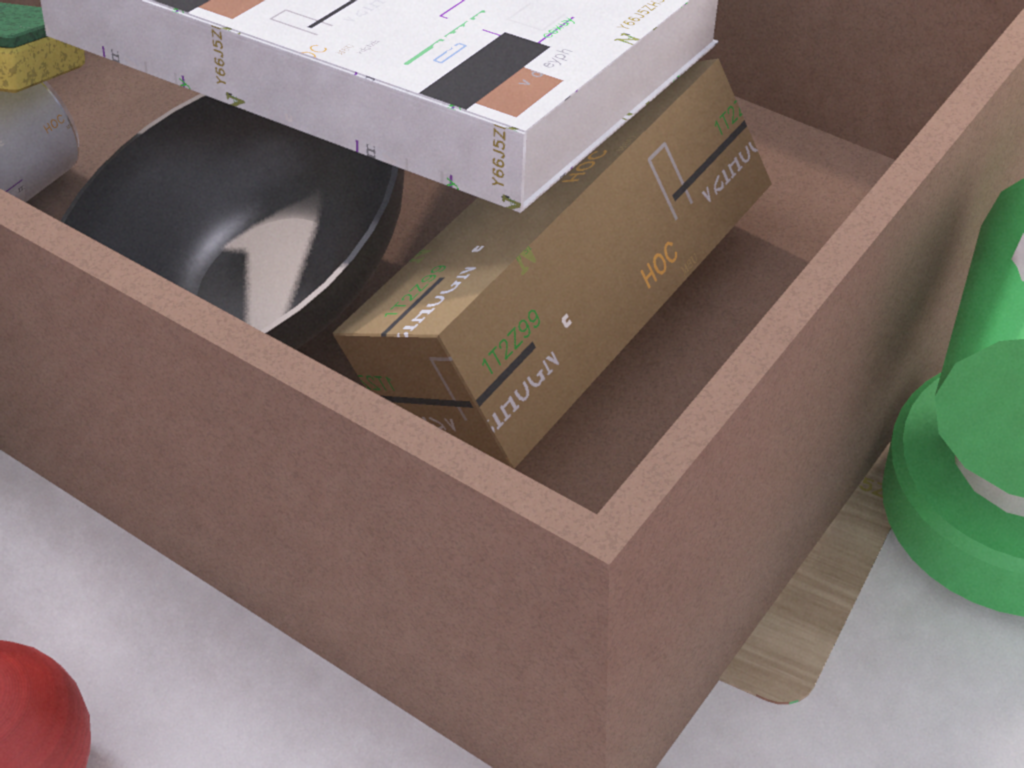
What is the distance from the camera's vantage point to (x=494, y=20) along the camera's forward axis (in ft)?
2.140

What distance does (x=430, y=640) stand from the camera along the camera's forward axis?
54.6cm

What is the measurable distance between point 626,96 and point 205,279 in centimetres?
22.5

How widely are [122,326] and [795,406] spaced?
228 millimetres

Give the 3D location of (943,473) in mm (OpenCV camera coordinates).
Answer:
(170, 35, 623)

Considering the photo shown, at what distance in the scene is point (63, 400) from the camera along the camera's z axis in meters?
0.612

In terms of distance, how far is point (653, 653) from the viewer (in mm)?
514

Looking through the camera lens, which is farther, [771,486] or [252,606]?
[252,606]

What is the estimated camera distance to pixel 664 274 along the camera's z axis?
0.691 m

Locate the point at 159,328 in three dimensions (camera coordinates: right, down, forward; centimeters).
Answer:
(-11.5, -1.8, 51.7)

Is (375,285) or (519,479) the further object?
(375,285)

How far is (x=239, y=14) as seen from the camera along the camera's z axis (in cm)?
64.9

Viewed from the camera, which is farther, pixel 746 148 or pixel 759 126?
pixel 759 126

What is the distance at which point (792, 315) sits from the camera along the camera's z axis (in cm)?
49.9

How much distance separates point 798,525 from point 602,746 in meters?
0.136

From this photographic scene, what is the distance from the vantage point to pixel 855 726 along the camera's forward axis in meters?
0.592

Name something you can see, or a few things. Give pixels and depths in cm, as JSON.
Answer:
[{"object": "box", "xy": [559, 273], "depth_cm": 64.7}]

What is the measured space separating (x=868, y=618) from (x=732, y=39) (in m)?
0.331
